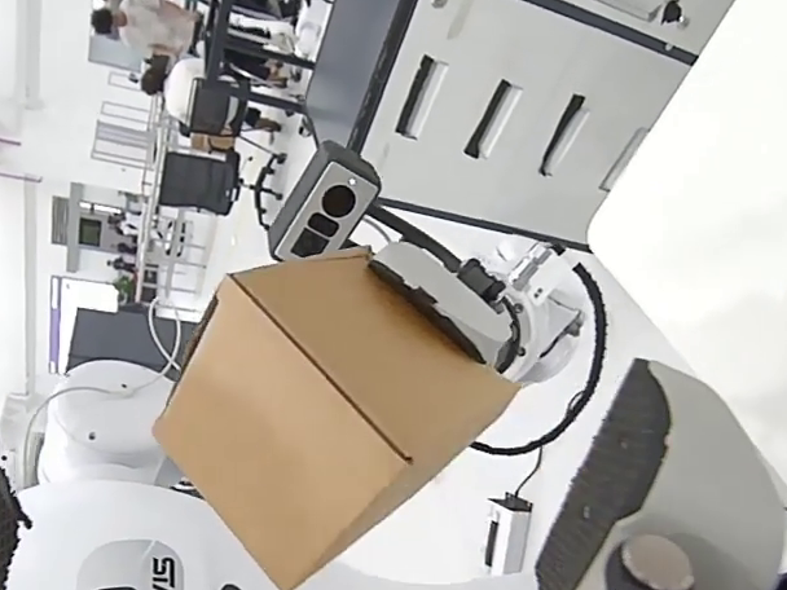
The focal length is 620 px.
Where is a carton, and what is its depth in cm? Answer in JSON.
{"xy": [320, 417], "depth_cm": 17.7}
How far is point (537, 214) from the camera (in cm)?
118.8
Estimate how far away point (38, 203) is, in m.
6.395
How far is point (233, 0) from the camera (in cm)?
133.0
